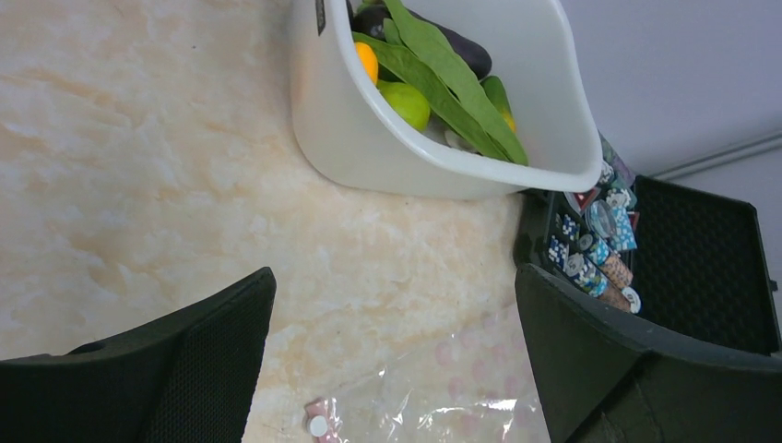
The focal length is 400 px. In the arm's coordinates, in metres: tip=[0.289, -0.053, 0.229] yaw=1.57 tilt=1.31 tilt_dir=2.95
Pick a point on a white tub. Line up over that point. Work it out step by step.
White tub: at (362, 147)
Where the gripper would land: (233, 328)
Offset right in the picture ≈ 0.050 m
Offset up in the picture ≈ 0.132 m
Picture right, in the arm's axes = (cos(yaw), sin(yaw)) = (cos(1.57), sin(1.57)) = (0.001, 1.000)
Picture up, in the arm's axes = (-sin(yaw), cos(yaw)) = (-1.000, 0.001)
Move = offset right · picture right + offset up · picture up = 0.050 · (0.001, 1.000) + 0.132 · (-1.000, 0.001) = (-0.132, 0.050) m
Target = tip + move = (0.289, -0.053) + (-0.132, 0.050) = (0.157, -0.003) m
Distance to move = √((-0.132)² + 0.050²) = 0.141 m
Already lined up (within 0.02 m)? 0.141 ≥ 0.02, so no
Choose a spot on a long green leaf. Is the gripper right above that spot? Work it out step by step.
Long green leaf: at (397, 59)
Where the gripper would land: (233, 328)
Offset right in the picture ≈ 0.101 m
Offset up in the picture ≈ 0.268 m
Picture right, in the arm's axes = (cos(yaw), sin(yaw)) = (cos(1.57), sin(1.57)) = (0.001, 1.000)
Picture up, in the arm's axes = (-sin(yaw), cos(yaw)) = (-1.000, 0.001)
Move = offset right · picture right + offset up · picture up = 0.101 · (0.001, 1.000) + 0.268 · (-1.000, 0.001) = (-0.268, 0.101) m
Target = tip + move = (0.289, -0.053) + (-0.268, 0.101) = (0.021, 0.048) m
Distance to move = √((-0.268)² + 0.101²) = 0.286 m
Lined up (within 0.02 m)? 0.286 ≥ 0.02, so no
